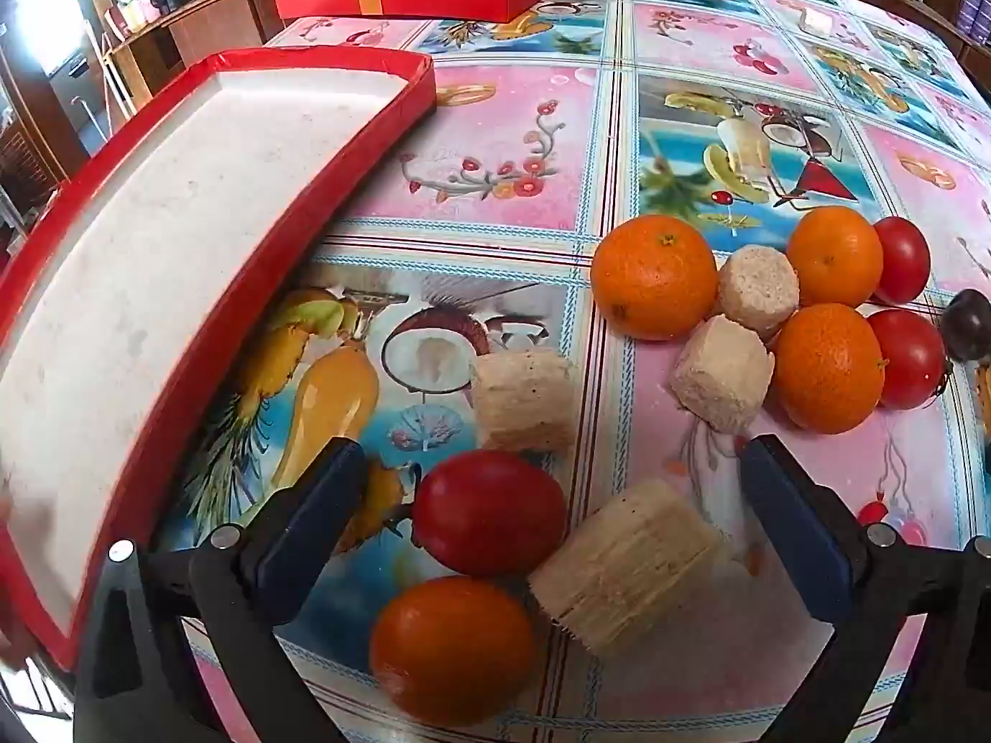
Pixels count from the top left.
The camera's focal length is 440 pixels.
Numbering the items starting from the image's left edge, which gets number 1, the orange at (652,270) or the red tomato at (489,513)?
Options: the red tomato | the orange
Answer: the red tomato
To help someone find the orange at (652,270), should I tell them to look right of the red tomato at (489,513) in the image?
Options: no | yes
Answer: yes
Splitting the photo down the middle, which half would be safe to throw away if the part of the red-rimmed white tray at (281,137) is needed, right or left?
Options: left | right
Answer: right
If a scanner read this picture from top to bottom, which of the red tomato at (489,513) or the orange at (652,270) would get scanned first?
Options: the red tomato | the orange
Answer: the orange
